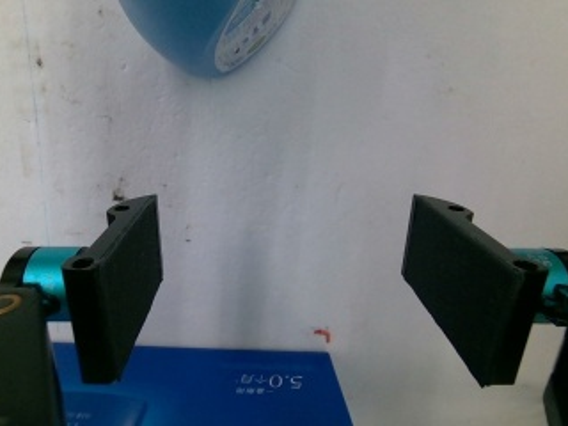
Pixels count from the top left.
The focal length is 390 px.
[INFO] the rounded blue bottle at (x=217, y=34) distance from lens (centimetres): 12
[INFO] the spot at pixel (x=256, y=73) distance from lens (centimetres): 19
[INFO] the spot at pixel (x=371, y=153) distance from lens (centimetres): 20
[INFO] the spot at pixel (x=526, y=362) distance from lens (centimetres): 24
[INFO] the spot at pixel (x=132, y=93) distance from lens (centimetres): 19
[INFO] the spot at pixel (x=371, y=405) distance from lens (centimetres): 23
